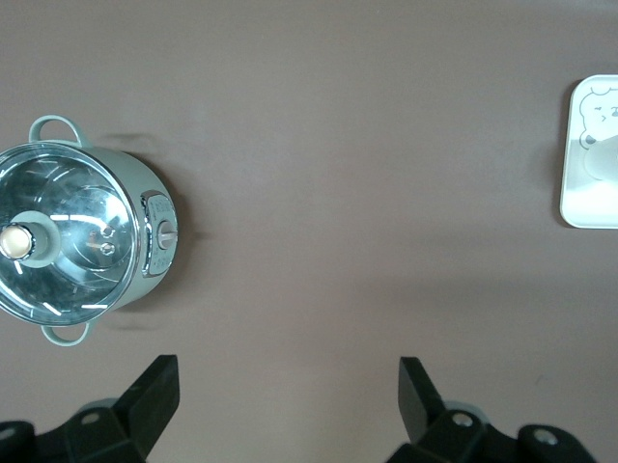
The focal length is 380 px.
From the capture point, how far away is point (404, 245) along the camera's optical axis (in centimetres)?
58.8

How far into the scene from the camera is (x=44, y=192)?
1.731 feet

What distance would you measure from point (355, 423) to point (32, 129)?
64.8cm

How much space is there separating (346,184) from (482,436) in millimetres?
502

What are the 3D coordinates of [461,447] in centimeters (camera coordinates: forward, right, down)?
(9.3, 3.7, 5.3)

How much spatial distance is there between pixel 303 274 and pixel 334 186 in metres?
0.148

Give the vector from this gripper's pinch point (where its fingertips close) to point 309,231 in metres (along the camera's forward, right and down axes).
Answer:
(0.430, 0.006, -0.070)

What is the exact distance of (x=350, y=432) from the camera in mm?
630

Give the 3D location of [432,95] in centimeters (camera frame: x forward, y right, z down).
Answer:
(55.9, 18.0, -21.1)

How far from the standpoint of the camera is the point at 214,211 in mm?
601

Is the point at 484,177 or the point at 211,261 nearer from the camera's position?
the point at 484,177

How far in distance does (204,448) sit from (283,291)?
0.319 metres

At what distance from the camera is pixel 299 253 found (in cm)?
60.0

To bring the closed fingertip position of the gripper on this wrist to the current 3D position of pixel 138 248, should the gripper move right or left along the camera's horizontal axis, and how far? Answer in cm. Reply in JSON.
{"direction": "left", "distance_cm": 21.3}

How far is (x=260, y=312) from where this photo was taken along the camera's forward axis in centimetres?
61.6

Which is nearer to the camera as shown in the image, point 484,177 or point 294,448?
point 484,177

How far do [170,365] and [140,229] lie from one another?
0.381 meters

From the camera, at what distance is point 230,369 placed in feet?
2.071

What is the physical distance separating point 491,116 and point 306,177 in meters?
0.292

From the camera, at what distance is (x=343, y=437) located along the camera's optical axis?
0.632m

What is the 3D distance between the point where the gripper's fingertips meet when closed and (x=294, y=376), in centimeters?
49.3

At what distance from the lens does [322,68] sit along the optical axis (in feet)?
1.851

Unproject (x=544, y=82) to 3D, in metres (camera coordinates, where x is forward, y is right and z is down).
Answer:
(0.547, 0.342, -0.226)

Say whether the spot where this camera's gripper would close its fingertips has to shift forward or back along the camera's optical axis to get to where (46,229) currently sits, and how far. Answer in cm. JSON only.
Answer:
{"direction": "forward", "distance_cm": 28.4}
